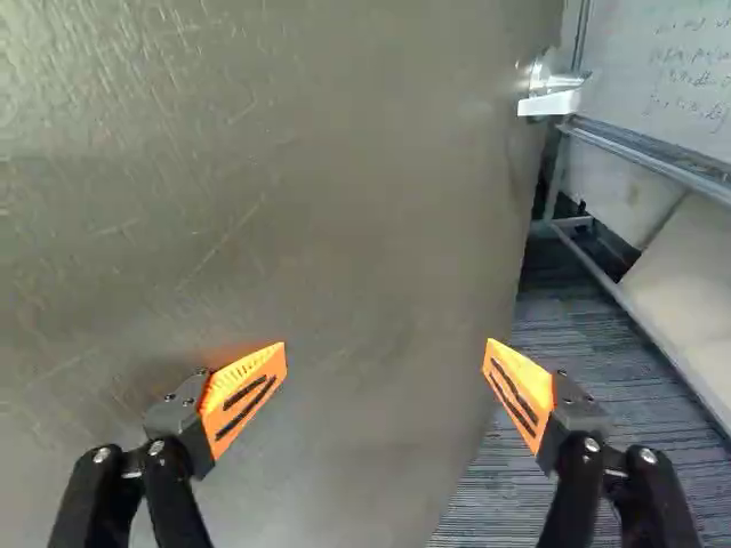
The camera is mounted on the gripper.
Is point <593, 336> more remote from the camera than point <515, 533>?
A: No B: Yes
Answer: B: Yes
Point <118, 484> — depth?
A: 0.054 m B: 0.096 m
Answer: B: 0.096 m
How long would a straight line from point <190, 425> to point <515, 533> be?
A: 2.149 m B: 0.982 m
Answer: B: 0.982 m
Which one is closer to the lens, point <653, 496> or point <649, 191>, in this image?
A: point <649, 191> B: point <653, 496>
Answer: B: point <653, 496>
